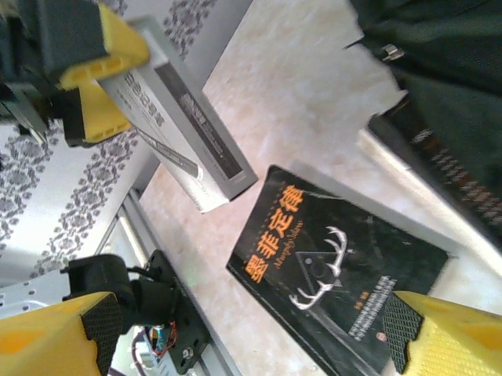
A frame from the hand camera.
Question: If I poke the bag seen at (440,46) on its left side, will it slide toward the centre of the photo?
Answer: no

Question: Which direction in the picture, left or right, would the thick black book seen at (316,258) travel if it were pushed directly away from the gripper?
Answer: right

